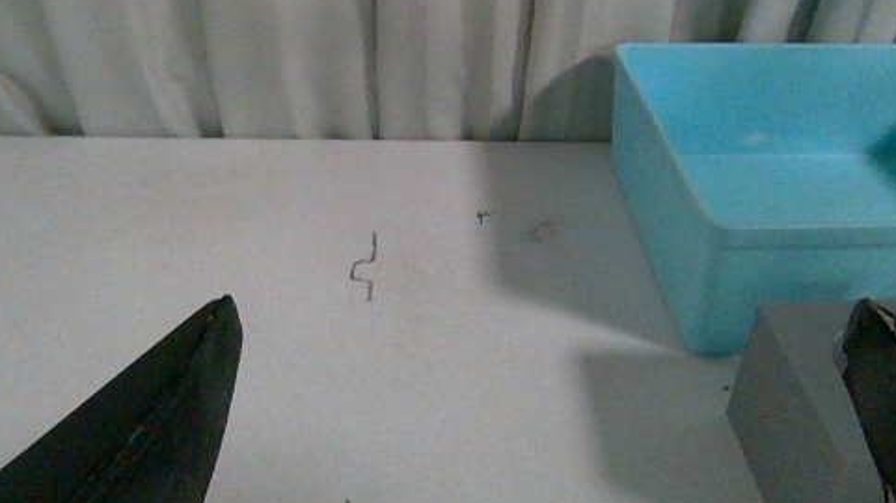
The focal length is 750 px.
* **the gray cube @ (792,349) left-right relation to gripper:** right
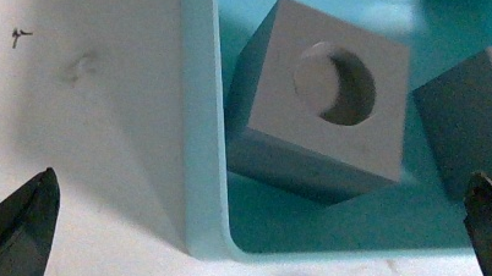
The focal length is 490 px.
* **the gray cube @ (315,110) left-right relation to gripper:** right
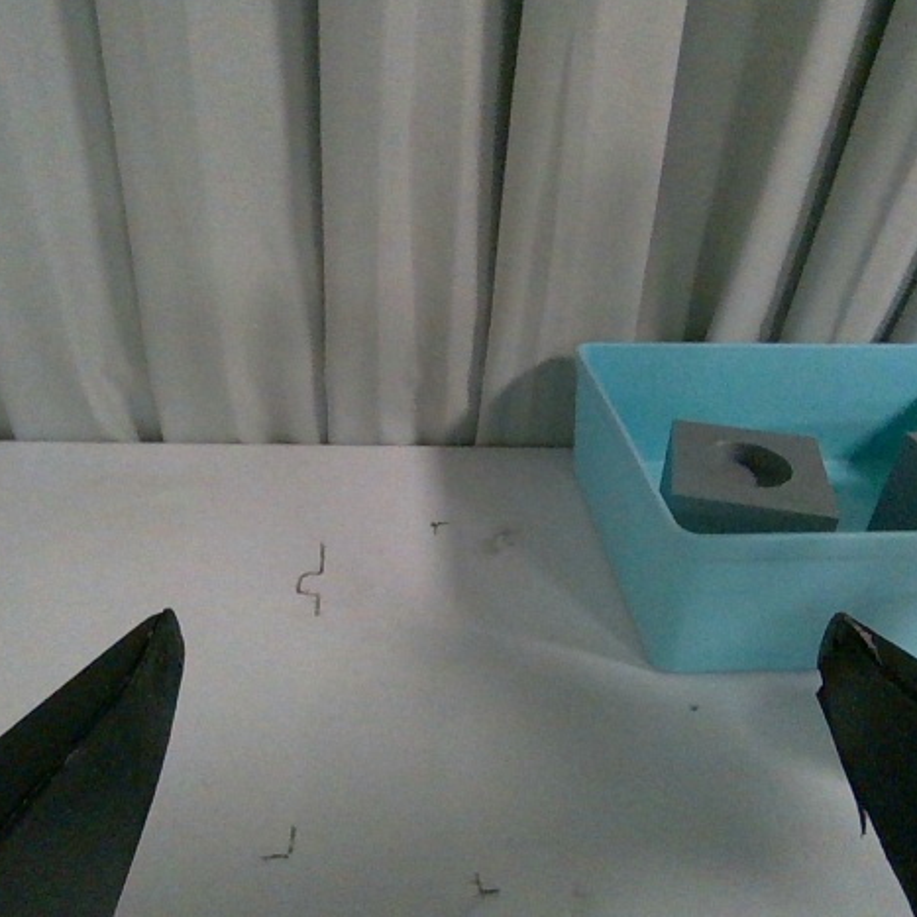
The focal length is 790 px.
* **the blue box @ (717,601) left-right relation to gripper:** right
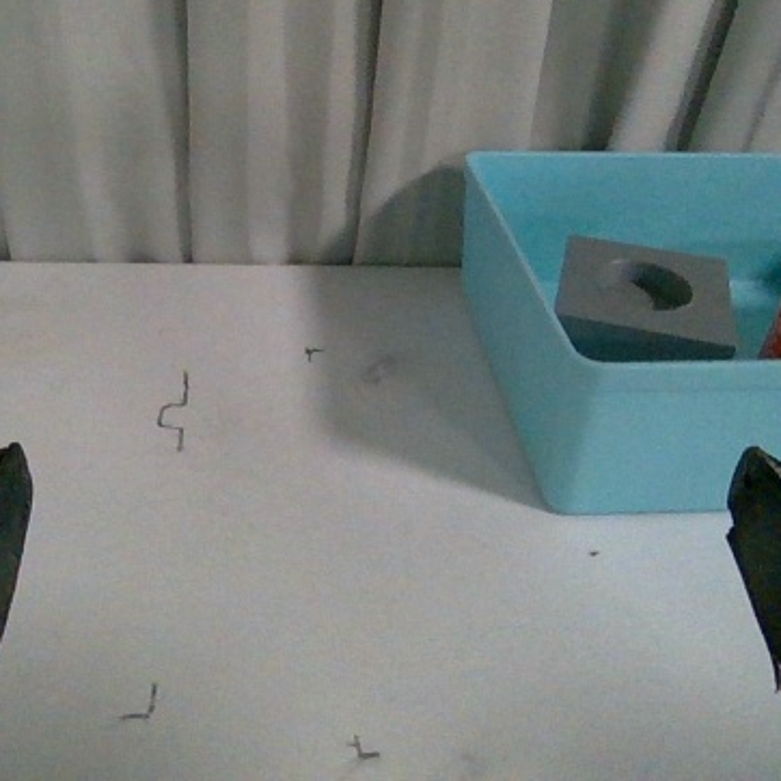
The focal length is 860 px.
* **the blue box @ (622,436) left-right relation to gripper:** right
